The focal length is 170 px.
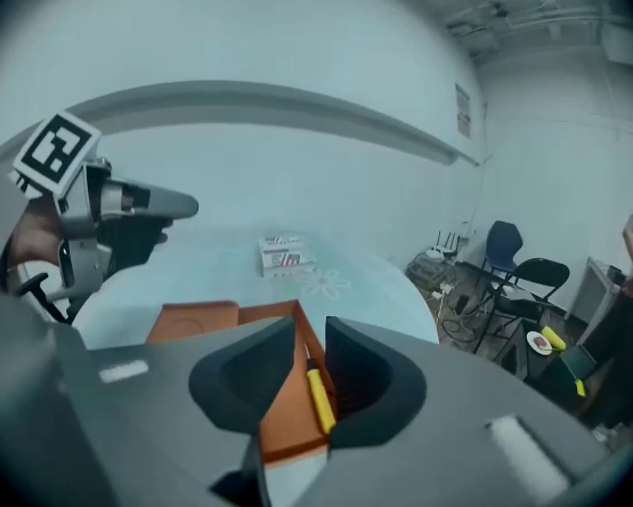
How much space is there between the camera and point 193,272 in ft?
1.630

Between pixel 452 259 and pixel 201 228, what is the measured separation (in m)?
2.224

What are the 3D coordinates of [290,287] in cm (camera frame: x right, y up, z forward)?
(-7.2, -9.3, 47.0)

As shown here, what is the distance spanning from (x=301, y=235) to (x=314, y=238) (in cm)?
7.2

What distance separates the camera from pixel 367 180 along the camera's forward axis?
1151 millimetres

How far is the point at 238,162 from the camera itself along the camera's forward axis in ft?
2.586

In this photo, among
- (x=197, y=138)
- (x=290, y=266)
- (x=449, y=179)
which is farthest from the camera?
(x=449, y=179)

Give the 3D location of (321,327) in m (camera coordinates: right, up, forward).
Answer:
(0.010, -0.153, 0.347)

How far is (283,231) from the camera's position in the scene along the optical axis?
99.1 cm

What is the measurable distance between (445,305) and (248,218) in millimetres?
2006

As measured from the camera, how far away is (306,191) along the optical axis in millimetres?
1003

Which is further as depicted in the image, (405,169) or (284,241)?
(405,169)

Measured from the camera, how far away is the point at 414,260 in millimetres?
1727

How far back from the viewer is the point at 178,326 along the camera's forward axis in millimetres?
224

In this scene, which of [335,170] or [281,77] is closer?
[281,77]

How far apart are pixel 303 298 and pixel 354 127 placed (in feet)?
3.674

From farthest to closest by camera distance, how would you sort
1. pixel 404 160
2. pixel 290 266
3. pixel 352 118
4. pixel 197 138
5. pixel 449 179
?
pixel 449 179, pixel 404 160, pixel 352 118, pixel 197 138, pixel 290 266

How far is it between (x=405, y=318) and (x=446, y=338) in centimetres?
138.7

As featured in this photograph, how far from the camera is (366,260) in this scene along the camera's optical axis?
0.638 m

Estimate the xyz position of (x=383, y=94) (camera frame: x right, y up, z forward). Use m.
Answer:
(0.436, 0.993, 0.789)

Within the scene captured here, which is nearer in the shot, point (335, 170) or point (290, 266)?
point (290, 266)

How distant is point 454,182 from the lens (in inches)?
63.14

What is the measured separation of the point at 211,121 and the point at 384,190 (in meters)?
1.240
